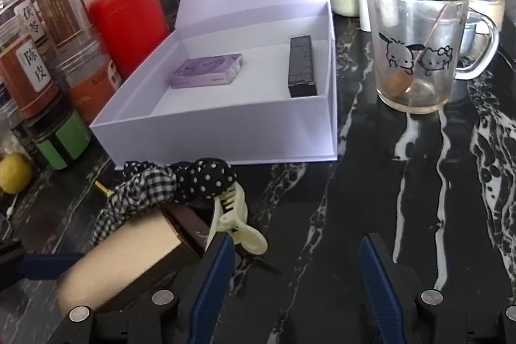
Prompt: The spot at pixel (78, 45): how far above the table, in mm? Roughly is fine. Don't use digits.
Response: one hundred thirteen millimetres

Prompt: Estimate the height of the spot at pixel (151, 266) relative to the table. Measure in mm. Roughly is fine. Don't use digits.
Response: thirty-nine millimetres

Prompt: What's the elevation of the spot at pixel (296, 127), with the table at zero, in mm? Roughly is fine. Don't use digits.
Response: thirty-three millimetres

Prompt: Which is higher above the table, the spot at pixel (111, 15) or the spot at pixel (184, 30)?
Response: the spot at pixel (111, 15)

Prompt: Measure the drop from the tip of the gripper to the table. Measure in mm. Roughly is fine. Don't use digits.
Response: fifty millimetres

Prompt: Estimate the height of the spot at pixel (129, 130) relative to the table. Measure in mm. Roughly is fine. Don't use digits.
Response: forty-seven millimetres

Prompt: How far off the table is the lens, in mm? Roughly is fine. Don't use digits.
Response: one hundred sixty-eight millimetres

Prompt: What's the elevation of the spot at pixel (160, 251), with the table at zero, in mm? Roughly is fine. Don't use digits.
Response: thirty-nine millimetres

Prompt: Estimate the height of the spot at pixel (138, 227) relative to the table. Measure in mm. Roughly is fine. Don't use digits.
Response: forty millimetres

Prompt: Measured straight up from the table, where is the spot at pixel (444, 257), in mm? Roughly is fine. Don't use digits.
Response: zero millimetres

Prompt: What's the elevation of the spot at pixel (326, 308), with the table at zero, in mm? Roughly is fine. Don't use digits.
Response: zero millimetres

